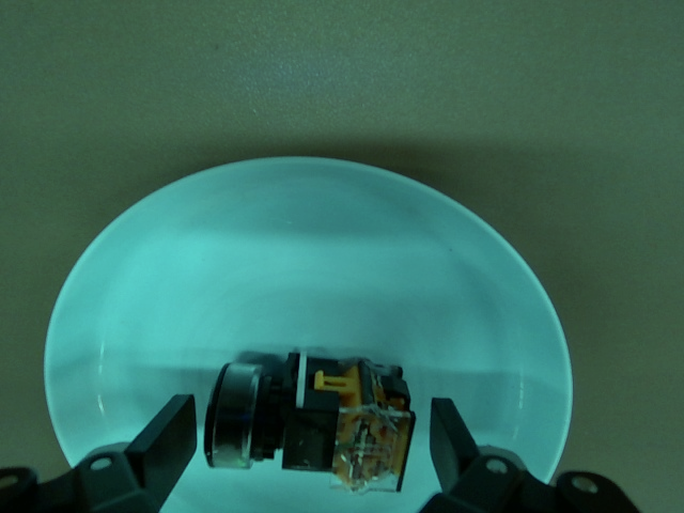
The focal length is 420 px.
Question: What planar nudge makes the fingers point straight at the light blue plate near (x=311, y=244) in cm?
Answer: left 0.1 cm, then up 6.6 cm

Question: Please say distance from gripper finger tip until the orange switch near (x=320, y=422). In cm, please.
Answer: 3.3 cm

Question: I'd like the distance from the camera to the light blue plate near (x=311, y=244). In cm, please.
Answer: 14.4 cm

